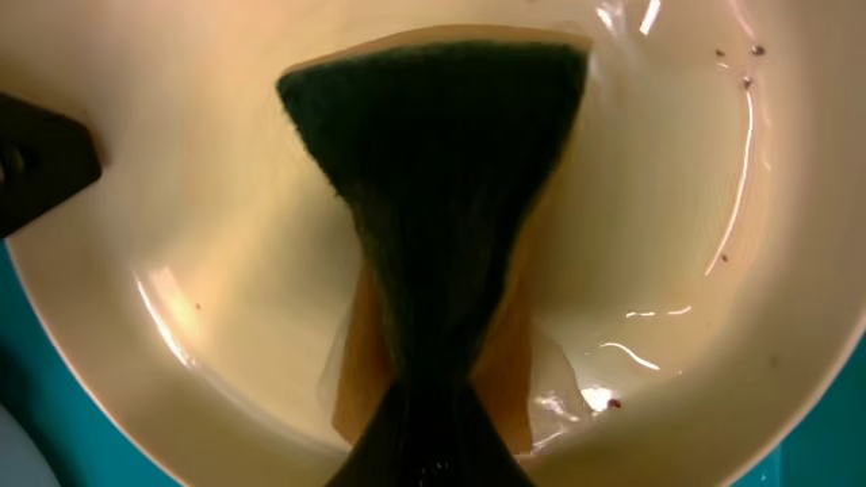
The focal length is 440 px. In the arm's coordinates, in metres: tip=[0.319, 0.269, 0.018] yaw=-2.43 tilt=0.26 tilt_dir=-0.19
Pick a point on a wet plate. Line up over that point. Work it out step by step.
Wet plate: pixel (677, 203)
Where the gripper would land: (428, 402)
Offset right in the image ≈ 0.049 m
Offset up in the image ≈ 0.044 m
Image right, in the arm's axes = (cos(yaw), sin(yaw)) = (cos(-2.43), sin(-2.43)) = (-0.757, -0.653)
Image up, in the arm's axes = (-sin(yaw), cos(yaw)) = (0.653, -0.757)
Move = offset right × image right + offset up × image up = 0.049 × (-0.757, -0.653) + 0.044 × (0.653, -0.757) = (-0.008, -0.065) m
Target = tip + move = (0.319, 0.269) + (-0.008, -0.065) = (0.311, 0.204) m
Length of the move = √((-0.008)² + (-0.065)²) = 0.065 m
Lined up already (within 0.02 m)? 0.065 ≥ 0.02, so no
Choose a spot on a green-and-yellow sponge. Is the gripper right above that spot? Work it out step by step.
Green-and-yellow sponge: pixel (433, 163)
Where the gripper would land: (428, 402)
Offset right in the image ≈ 0.001 m
Offset up in the image ≈ 0.052 m
Image right, in the arm's axes = (cos(yaw), sin(yaw)) = (cos(-2.43), sin(-2.43)) = (-0.757, -0.653)
Image up, in the arm's axes = (-sin(yaw), cos(yaw)) = (0.653, -0.757)
Move = offset right × image right + offset up × image up = 0.001 × (-0.757, -0.653) + 0.052 × (0.653, -0.757) = (0.033, -0.040) m
Target = tip + move = (0.319, 0.269) + (0.033, -0.040) = (0.352, 0.229) m
Length of the move = √(0.033² + (-0.040)²) = 0.052 m
Lined up (within 0.02 m)? 0.052 ≥ 0.02, so no
